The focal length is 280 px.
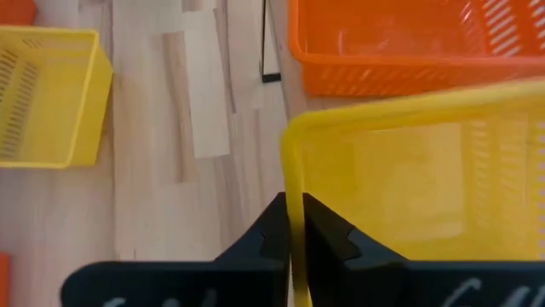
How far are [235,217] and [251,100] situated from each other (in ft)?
0.47

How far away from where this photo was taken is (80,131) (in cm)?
27.5

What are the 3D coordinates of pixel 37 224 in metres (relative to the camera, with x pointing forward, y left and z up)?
(0.303, 0.256, -0.076)

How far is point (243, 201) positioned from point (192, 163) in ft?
0.24

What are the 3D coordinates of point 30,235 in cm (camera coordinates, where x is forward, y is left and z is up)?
(30.0, 26.2, -8.7)

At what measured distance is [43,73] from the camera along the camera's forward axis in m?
0.34

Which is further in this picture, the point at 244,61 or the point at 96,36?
the point at 244,61

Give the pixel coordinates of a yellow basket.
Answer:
(409, 170)

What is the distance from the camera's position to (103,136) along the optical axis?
0.33 metres

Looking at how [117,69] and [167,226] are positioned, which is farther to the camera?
[117,69]

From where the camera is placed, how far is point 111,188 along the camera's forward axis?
0.31 m

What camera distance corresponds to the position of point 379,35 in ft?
1.09

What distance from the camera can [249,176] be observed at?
31.7 centimetres

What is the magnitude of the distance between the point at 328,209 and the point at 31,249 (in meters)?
0.36

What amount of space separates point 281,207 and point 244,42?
0.32 metres

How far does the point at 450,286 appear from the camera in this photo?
3.6 cm

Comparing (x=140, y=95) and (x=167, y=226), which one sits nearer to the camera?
(x=167, y=226)

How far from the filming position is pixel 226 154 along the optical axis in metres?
0.32
